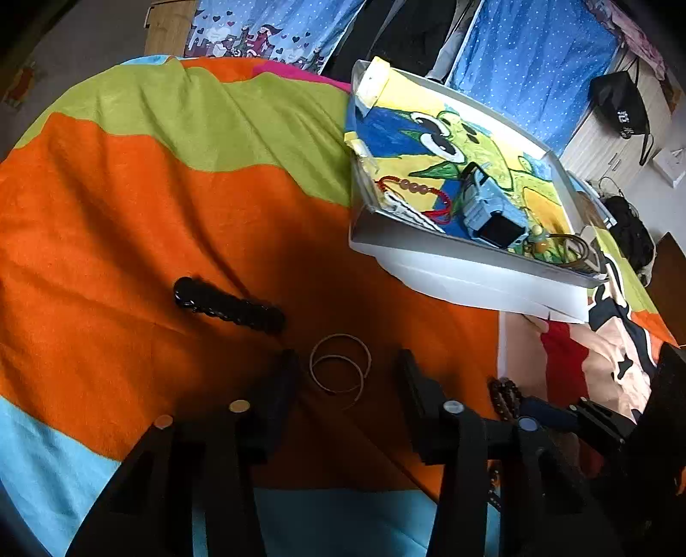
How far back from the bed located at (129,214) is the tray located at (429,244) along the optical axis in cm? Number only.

5.1

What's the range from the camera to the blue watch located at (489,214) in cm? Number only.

16.5

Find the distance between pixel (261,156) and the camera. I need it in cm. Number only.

16.2

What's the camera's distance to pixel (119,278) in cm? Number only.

8.4

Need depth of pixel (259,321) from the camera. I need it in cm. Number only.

11.2

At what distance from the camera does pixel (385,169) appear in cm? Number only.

19.7

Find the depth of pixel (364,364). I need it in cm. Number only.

12.3

